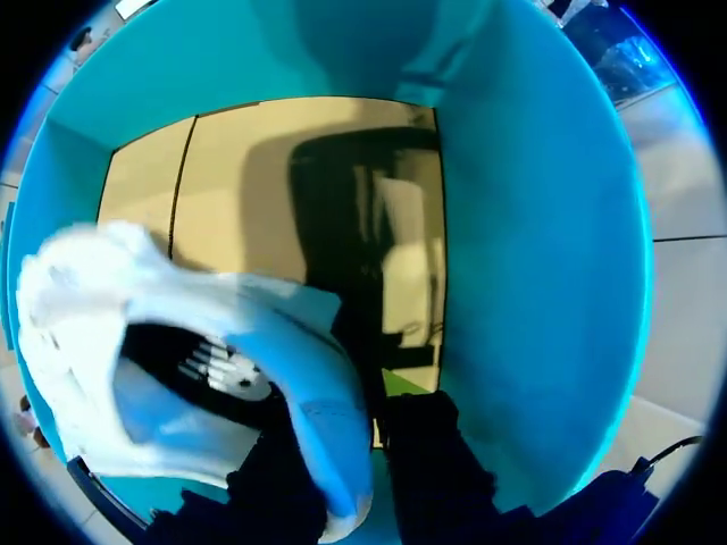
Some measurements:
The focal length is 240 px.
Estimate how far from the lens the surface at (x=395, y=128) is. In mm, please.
159 mm
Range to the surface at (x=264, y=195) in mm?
153 mm
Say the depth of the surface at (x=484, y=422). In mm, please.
100 mm
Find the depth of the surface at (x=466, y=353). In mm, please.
130 mm
